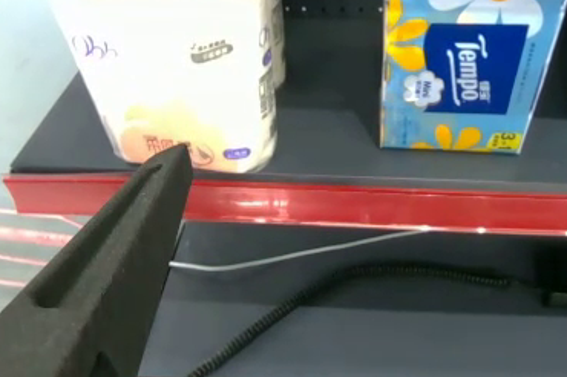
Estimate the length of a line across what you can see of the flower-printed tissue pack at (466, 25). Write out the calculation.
Physical span ≈ 13.2 cm
Edges: (384, 24), (559, 28)
Span in the image = √((559 − 384)² + (28 − 24)²) = 175 px
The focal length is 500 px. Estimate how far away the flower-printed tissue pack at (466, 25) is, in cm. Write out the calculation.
Depth = focal length × physical span / span in the image = 500 × 13.2 / 175 = 37.7 cm
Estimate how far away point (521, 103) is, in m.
0.431
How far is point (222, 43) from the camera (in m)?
0.380
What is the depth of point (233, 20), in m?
0.375
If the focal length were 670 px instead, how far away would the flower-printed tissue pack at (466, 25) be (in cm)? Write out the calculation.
Depth = focal length × physical span / span in the image = 670 × 13.2 / 175 = 50.5 cm
